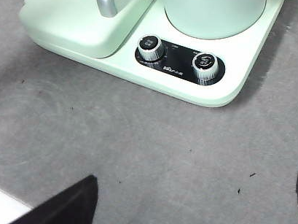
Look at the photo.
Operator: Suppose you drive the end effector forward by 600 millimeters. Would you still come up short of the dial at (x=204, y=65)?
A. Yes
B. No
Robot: B
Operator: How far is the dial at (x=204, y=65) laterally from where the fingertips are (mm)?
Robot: Right 9 millimeters.
